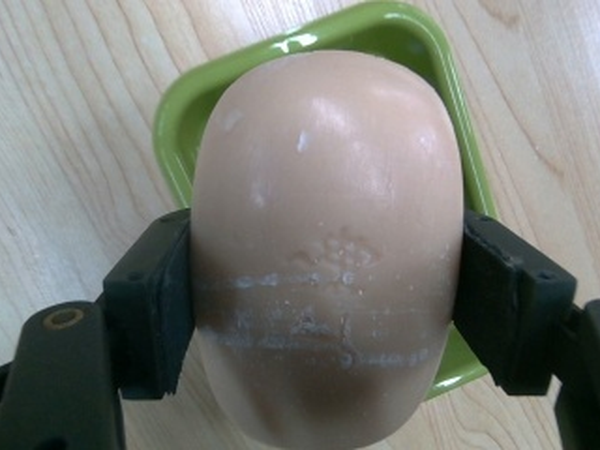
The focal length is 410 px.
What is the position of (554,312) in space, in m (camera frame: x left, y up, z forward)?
(-0.044, -0.015, 0.070)

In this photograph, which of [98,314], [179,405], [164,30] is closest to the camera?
[98,314]

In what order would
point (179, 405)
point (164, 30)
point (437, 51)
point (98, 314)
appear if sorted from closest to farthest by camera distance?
1. point (98, 314)
2. point (437, 51)
3. point (164, 30)
4. point (179, 405)

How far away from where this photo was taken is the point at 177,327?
78 mm

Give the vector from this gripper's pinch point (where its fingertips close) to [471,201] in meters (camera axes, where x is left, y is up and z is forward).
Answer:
(-0.052, 0.015, 0.031)

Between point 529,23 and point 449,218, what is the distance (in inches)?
5.05

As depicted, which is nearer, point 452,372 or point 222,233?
point 222,233

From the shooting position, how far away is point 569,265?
186 millimetres

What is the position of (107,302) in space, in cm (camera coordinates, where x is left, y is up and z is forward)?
(3.2, -1.3, 6.8)

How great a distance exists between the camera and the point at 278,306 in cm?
7.9

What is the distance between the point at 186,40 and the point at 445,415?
0.642 ft

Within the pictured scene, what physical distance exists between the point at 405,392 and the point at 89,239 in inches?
4.98

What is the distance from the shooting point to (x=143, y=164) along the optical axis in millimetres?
151

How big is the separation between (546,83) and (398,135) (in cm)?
13.2

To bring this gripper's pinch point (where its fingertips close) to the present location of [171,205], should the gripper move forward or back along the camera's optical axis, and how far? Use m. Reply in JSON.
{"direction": "forward", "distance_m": 0.043}

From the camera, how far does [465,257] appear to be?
87mm

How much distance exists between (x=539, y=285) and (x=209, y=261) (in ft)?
0.199

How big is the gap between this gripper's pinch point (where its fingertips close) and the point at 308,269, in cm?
3.7

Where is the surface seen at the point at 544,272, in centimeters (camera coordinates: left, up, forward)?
(-4.3, -0.8, 7.1)

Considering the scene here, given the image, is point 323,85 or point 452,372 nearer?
point 323,85

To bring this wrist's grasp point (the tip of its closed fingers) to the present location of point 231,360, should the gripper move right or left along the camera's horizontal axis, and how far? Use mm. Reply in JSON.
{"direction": "left", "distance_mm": 23}

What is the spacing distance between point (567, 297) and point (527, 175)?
4.83 inches

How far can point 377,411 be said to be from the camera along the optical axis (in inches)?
3.35

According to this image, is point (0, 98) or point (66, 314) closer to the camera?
point (66, 314)

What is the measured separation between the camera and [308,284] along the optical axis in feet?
0.251

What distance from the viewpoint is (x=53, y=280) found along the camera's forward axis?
0.508 feet

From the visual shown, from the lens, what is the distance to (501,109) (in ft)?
0.550
